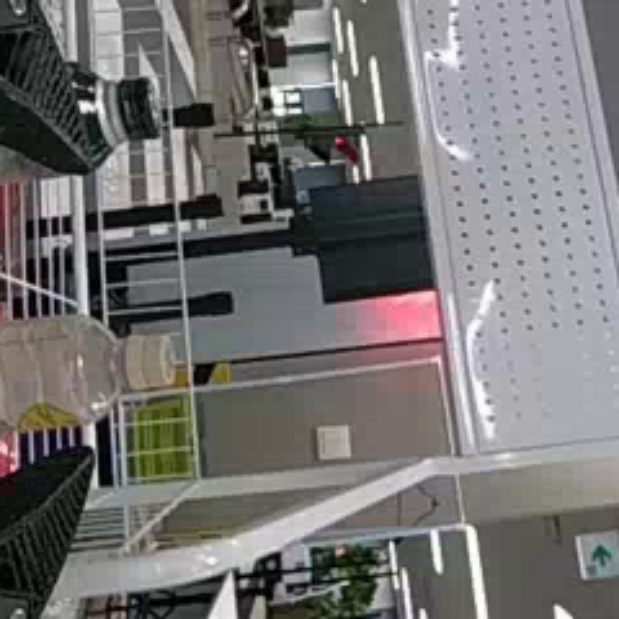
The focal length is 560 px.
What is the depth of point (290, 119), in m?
8.792
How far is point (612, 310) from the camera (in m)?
0.533
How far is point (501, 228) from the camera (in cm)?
54.3
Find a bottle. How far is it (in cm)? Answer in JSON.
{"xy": [24, 375], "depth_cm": 29.2}
